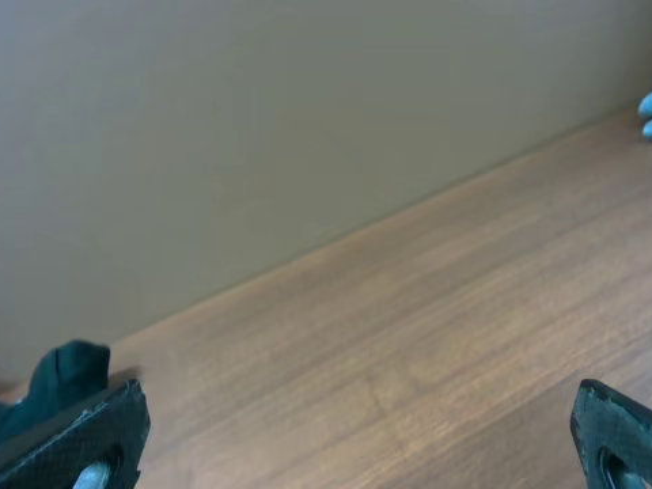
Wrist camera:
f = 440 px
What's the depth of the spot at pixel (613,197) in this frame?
Maybe 0.497m.

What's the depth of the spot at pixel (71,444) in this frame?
Maybe 0.075m.

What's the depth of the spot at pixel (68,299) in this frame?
Maybe 0.578m.

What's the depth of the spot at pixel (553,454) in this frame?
Maybe 0.271m.

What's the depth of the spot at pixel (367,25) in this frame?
Maybe 0.534m.

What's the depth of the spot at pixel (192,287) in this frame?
Maybe 0.617m.

